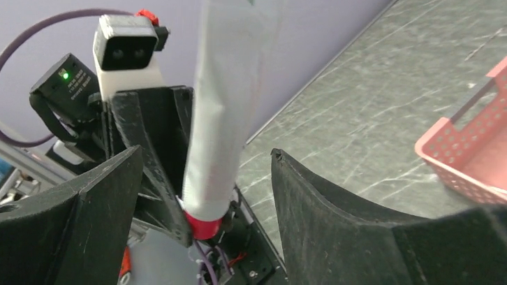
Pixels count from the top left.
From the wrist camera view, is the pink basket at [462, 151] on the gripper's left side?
Nope.

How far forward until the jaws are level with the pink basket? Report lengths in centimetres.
~15.3 cm.

